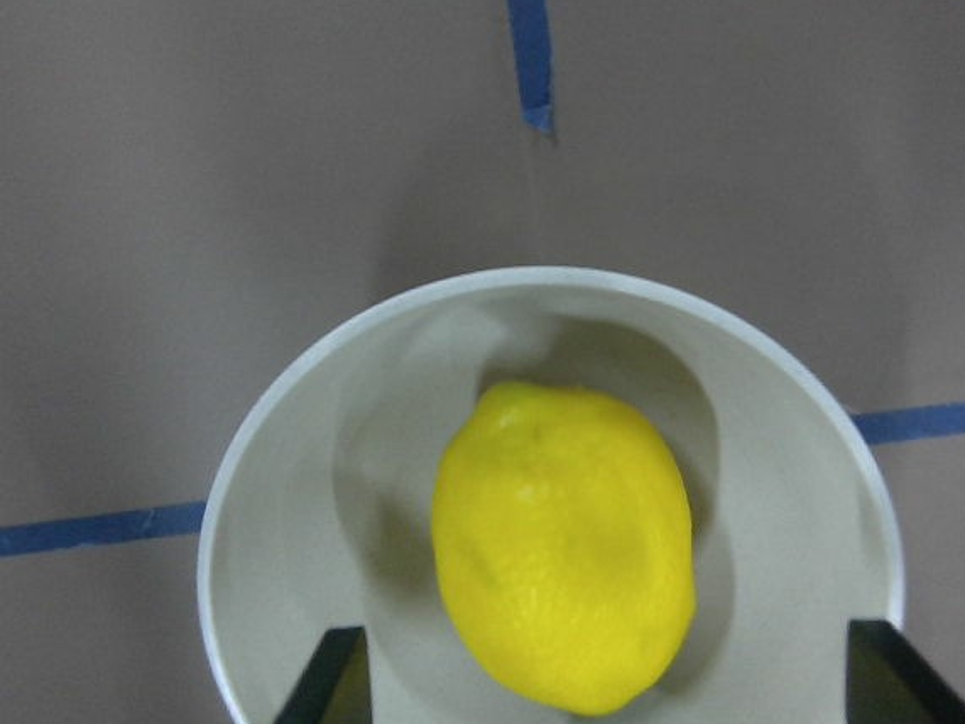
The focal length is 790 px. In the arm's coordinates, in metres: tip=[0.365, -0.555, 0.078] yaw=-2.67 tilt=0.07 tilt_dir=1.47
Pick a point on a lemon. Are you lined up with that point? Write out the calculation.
Lemon: pixel (561, 545)
Going straight down, the gripper lands at: (598, 590)
Offset right in the image ≈ -0.008 m
Offset up in the image ≈ 0.011 m
Image right, in the arm's axes = (cos(yaw), sin(yaw)) = (cos(-2.67), sin(-2.67)) = (-0.891, -0.454)
Image up, in the arm's axes = (-sin(yaw), cos(yaw)) = (0.454, -0.891)
Move = offset right * image right + offset up * image up = -0.008 * (-0.891, -0.454) + 0.011 * (0.454, -0.891) = (0.012, -0.006) m
New position = tip + move = (0.365, -0.555) + (0.012, -0.006) = (0.377, -0.561) m
Length of the move = sqrt(0.012^2 + (-0.006)^2) = 0.013 m
Lined up (within 0.02 m)? 0.013 < 0.02, so yes
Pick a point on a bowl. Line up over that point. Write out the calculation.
Bowl: pixel (272, 462)
Going straight down, the gripper lands at: (598, 590)
Offset right in the image ≈ -0.073 m
Offset up in the image ≈ 0.034 m
Image right, in the arm's axes = (cos(yaw), sin(yaw)) = (cos(-2.67), sin(-2.67)) = (-0.891, -0.454)
Image up, in the arm's axes = (-sin(yaw), cos(yaw)) = (0.454, -0.891)
Move = offset right * image right + offset up * image up = -0.073 * (-0.891, -0.454) + 0.034 * (0.454, -0.891) = (0.080, 0.003) m
New position = tip + move = (0.365, -0.555) + (0.080, 0.003) = (0.445, -0.552) m
Length of the move = sqrt(0.080^2 + 0.003^2) = 0.080 m
Lined up already (within 0.02 m)? 0.080 >= 0.02, so no
